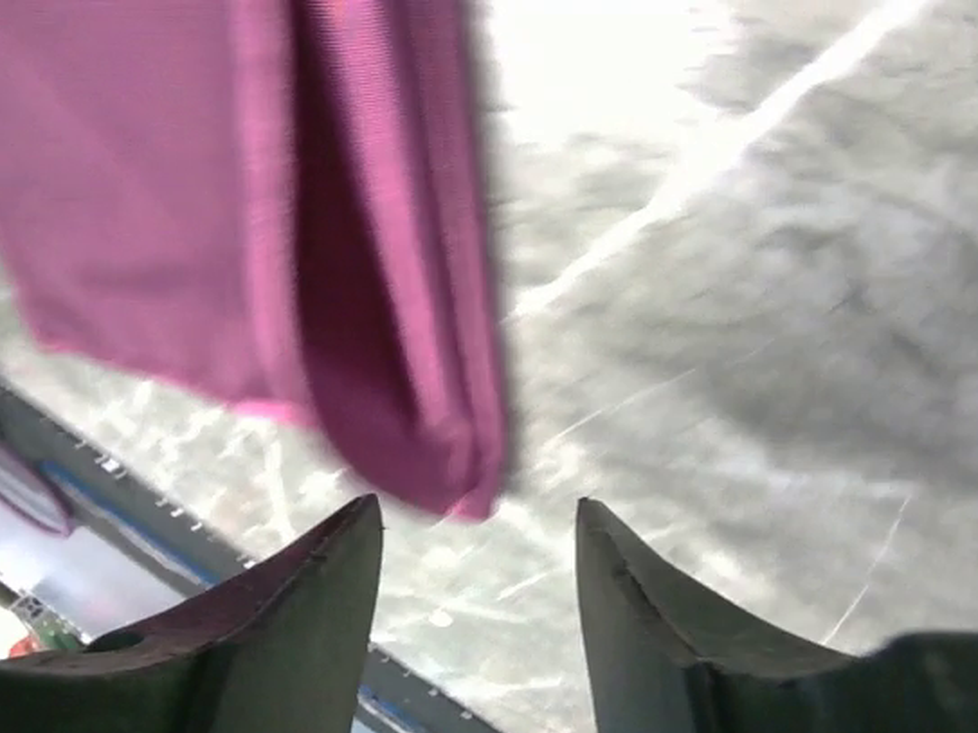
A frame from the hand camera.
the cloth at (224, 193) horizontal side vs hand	Left
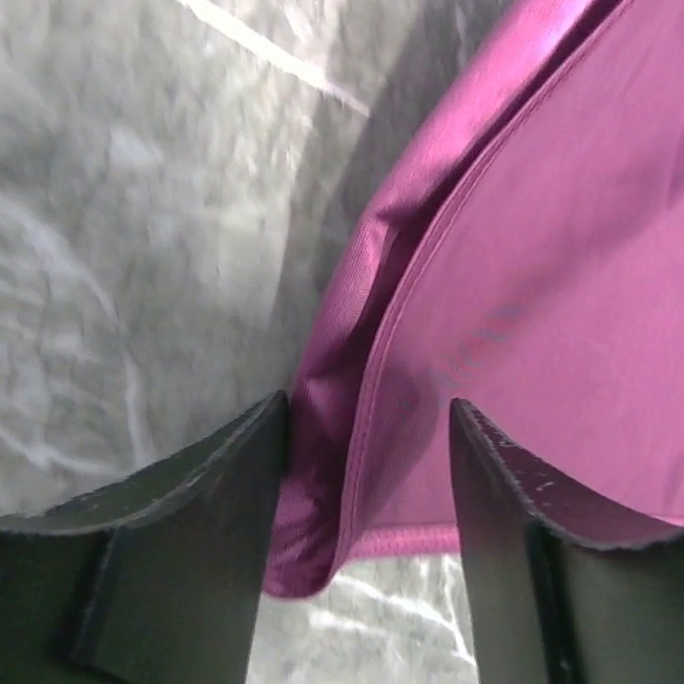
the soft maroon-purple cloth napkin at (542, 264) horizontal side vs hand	Right
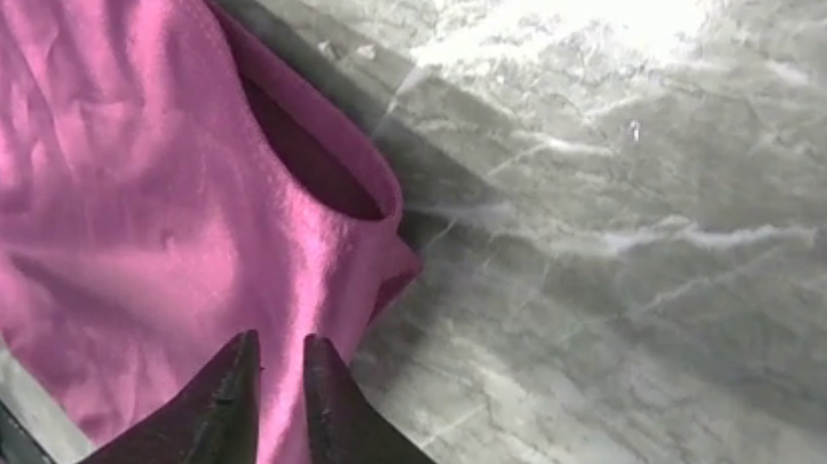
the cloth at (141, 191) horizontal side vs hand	Left
